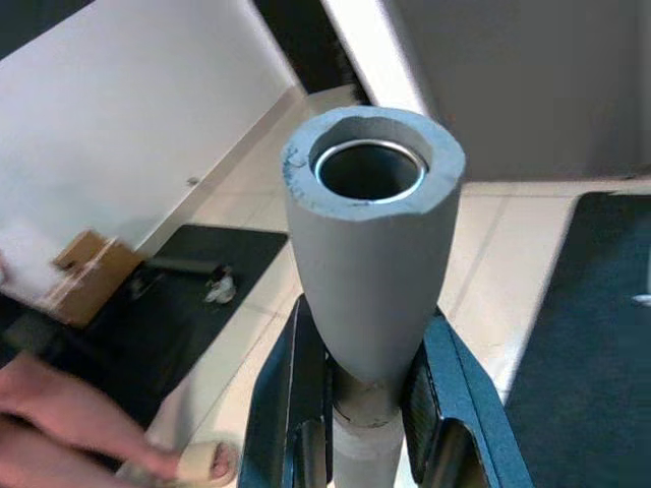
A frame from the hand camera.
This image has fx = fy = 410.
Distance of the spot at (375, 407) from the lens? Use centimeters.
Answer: About 8.4 centimeters.
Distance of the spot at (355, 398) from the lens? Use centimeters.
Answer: About 8.1 centimeters.
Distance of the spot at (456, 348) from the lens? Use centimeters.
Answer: About 7.5 centimeters.
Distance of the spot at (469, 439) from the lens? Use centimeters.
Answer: About 6.5 centimeters.
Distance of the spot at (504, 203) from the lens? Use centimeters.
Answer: About 110.5 centimeters.
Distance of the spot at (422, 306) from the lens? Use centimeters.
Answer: About 6.3 centimeters.
